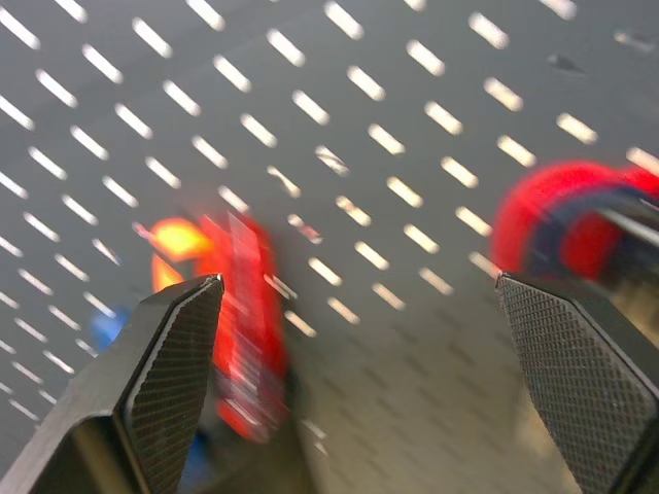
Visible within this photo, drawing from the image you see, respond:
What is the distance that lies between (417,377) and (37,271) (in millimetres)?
203

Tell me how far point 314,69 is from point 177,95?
57 millimetres

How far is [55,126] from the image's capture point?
0.173 metres

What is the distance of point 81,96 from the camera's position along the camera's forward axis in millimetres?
167

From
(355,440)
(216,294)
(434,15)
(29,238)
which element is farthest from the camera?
(355,440)

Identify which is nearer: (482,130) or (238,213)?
(482,130)

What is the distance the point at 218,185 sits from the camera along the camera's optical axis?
17.7 centimetres

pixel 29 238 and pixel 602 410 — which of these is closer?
pixel 602 410

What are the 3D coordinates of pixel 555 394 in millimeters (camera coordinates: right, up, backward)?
(45, -29, -79)

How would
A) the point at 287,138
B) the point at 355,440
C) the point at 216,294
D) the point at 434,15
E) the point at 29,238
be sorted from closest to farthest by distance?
1. the point at 216,294
2. the point at 434,15
3. the point at 287,138
4. the point at 29,238
5. the point at 355,440

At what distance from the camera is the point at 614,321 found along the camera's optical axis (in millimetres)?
70

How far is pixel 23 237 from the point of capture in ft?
0.644

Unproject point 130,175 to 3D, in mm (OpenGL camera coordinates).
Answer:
(-88, 33, -179)

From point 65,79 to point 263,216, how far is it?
0.098 meters

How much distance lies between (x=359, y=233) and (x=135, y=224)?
0.105 meters

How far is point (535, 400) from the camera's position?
0.289 feet

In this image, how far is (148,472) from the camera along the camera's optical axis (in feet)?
0.207

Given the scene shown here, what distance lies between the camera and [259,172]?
173mm

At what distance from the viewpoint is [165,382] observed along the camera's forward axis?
0.224 ft

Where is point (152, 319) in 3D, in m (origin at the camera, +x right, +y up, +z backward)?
(-0.032, -0.013, -0.073)

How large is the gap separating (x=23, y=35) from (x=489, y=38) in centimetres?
17.8

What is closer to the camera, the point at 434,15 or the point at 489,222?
the point at 434,15

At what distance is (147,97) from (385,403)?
19.5 cm
